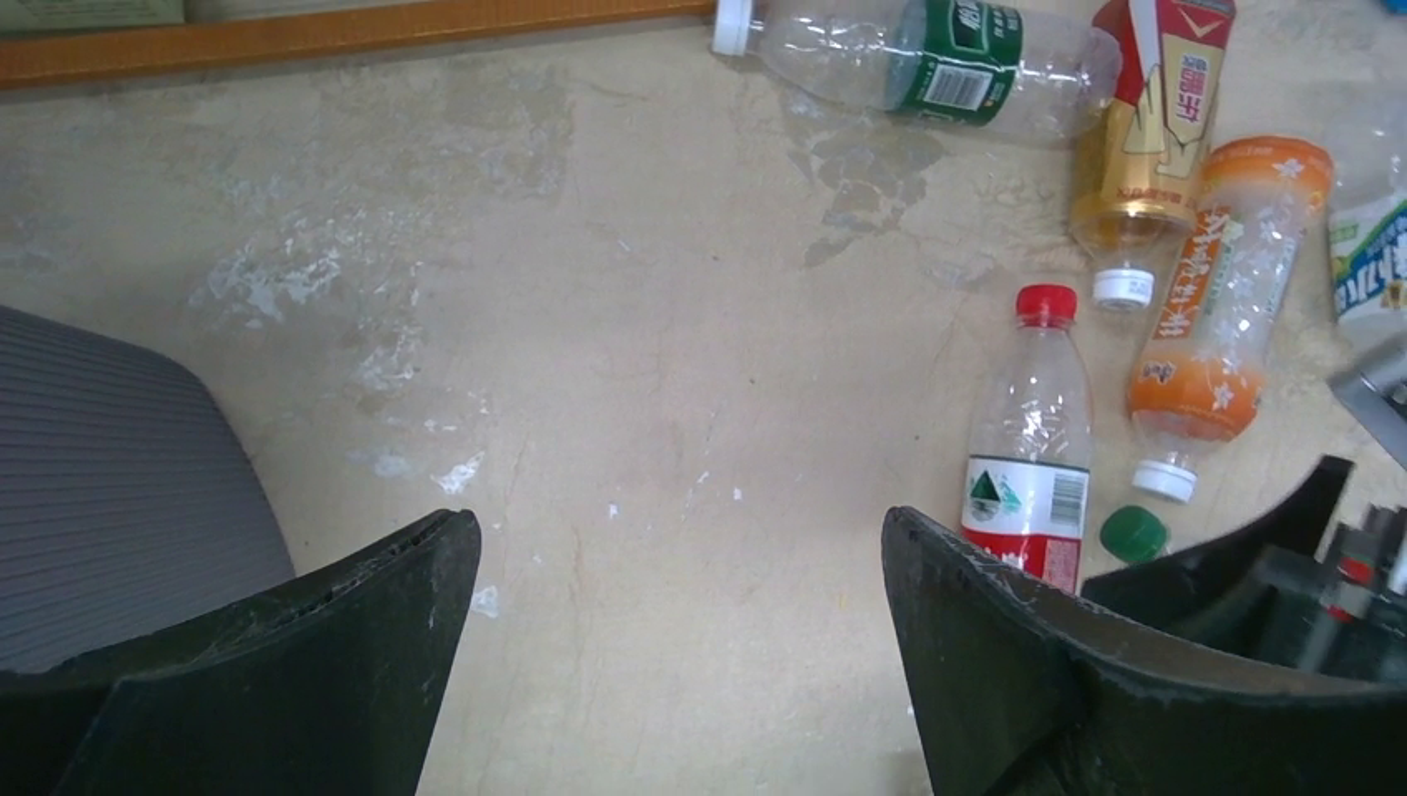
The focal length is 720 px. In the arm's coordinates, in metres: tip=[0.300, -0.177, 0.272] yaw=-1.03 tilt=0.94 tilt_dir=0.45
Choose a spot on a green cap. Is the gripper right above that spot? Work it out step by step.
Green cap: at (1135, 531)
Going straight down, the gripper lands at: (640, 489)
Error right in the picture ~ 0.273 m
Error up in the picture ~ -0.024 m
Picture right, in the arm's axes = (cos(yaw), sin(yaw)) = (cos(-1.03), sin(-1.03)) = (0.515, -0.857)
Picture up, in the arm's axes = (-sin(yaw), cos(yaw)) = (0.857, 0.515)
Move = error right * picture right + error up * picture up = 0.273 * (0.515, -0.857) + (-0.024) * (0.857, 0.515) = (0.120, -0.246) m
Target = tip + move = (0.300, -0.177) + (0.120, -0.246) = (0.420, -0.423) m
Length of the move = sqrt(0.120**2 + (-0.246)**2) = 0.274 m
Lined up (within 0.02 m)? 0.274 >= 0.02, so no
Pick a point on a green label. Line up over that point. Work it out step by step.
Green label: at (964, 78)
Going straight down, the gripper lands at: (640, 489)
Error right in the picture ~ 0.170 m
Error up in the picture ~ 0.221 m
Picture right, in the arm's axes = (cos(yaw), sin(yaw)) = (cos(-1.03), sin(-1.03)) = (0.515, -0.857)
Picture up, in the arm's axes = (-sin(yaw), cos(yaw)) = (0.857, 0.515)
Move = error right * picture right + error up * picture up = 0.170 * (0.515, -0.857) + 0.221 * (0.857, 0.515) = (0.277, -0.032) m
Target = tip + move = (0.300, -0.177) + (0.277, -0.032) = (0.577, -0.209) m
Length of the move = sqrt(0.277**2 + (-0.032)**2) = 0.279 m
Lined up already (within 0.02 m)? 0.279 >= 0.02, so no
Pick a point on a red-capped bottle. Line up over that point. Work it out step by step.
Red-capped bottle: at (1032, 440)
Going straight down, the gripper lands at: (640, 489)
Error right in the picture ~ 0.205 m
Error up in the picture ~ 0.026 m
Picture right, in the arm's axes = (cos(yaw), sin(yaw)) = (cos(-1.03), sin(-1.03)) = (0.515, -0.857)
Picture up, in the arm's axes = (-sin(yaw), cos(yaw)) = (0.857, 0.515)
Move = error right * picture right + error up * picture up = 0.205 * (0.515, -0.857) + 0.026 * (0.857, 0.515) = (0.128, -0.162) m
Target = tip + move = (0.300, -0.177) + (0.128, -0.162) = (0.428, -0.339) m
Length of the move = sqrt(0.128**2 + (-0.162)**2) = 0.206 m
Lined up already (within 0.02 m)? 0.206 >= 0.02, so no
